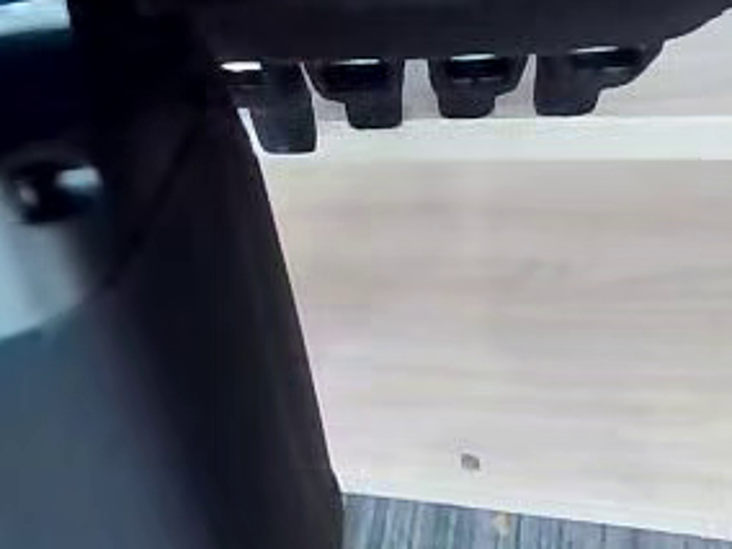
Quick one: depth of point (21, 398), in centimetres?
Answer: approx. 5.5 cm
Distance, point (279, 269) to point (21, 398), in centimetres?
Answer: approx. 2.6 cm
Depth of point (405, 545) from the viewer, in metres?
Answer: approx. 0.600 m
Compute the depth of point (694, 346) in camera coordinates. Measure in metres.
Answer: approx. 0.506 m
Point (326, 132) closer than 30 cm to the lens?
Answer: yes
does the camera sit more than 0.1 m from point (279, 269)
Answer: no
